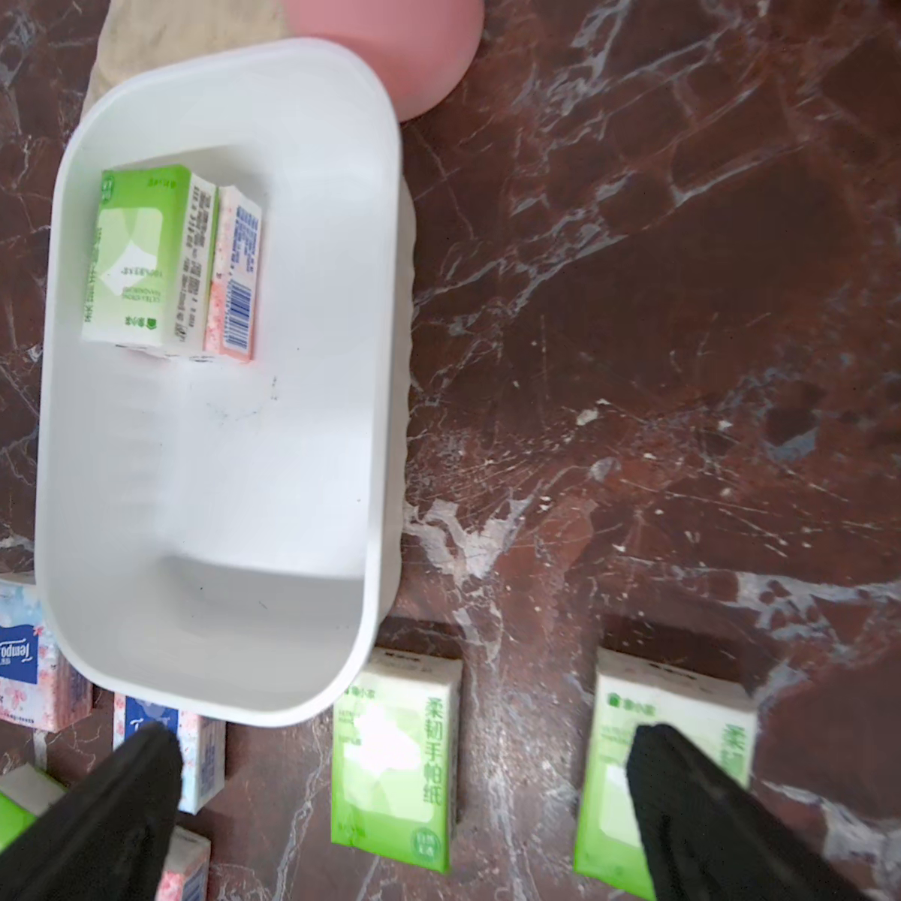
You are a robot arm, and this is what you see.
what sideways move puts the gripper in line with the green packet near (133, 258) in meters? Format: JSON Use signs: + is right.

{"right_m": -0.119}

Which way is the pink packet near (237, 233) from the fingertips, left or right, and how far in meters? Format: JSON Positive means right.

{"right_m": -0.082}

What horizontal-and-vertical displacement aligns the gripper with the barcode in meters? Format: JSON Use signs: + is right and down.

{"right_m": -0.084, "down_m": -0.032}

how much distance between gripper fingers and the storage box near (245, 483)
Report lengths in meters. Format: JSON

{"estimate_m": 0.194}

